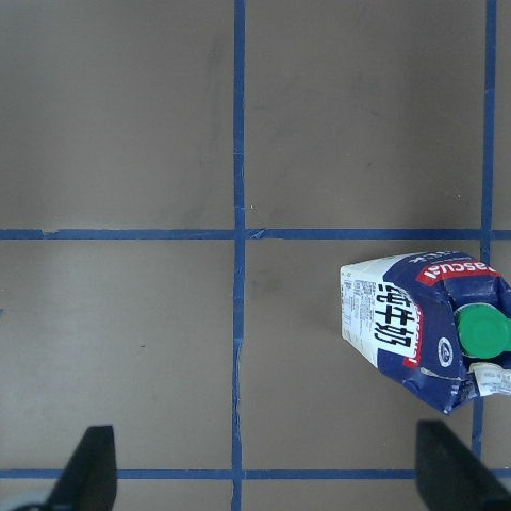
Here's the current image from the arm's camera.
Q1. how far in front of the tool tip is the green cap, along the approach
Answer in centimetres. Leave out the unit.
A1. 13.0

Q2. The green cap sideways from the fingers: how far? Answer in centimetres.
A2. 14.3 right

